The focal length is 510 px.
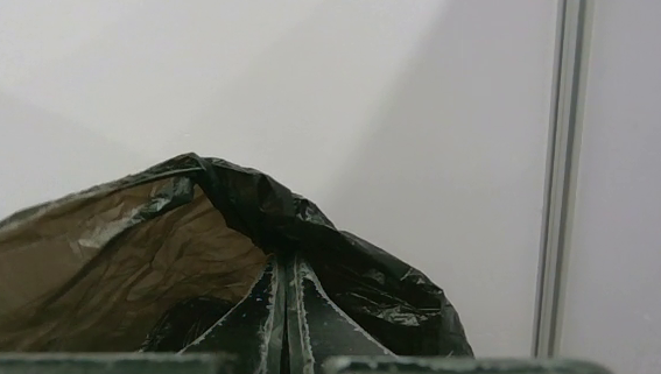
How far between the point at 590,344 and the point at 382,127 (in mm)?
410

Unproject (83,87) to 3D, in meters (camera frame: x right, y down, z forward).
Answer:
(-0.311, -0.125, 0.616)

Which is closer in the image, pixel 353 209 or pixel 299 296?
pixel 299 296

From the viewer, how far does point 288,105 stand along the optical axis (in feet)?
2.165

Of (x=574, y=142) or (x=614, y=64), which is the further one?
(x=574, y=142)

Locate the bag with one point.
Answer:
[150, 242]

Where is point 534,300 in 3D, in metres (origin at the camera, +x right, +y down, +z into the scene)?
(0.313, 0.175, 0.793)

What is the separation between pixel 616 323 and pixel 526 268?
5.90 inches

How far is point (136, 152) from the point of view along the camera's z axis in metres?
0.648

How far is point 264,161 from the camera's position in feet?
2.218

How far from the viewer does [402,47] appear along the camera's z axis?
66.1 centimetres

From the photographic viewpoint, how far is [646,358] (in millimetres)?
597

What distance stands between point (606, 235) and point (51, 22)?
73.3 centimetres

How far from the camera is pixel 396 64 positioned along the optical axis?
0.665 m

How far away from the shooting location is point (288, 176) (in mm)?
686

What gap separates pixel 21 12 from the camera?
581mm

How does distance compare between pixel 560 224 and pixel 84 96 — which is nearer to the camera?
pixel 84 96

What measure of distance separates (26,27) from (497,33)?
1.922 feet
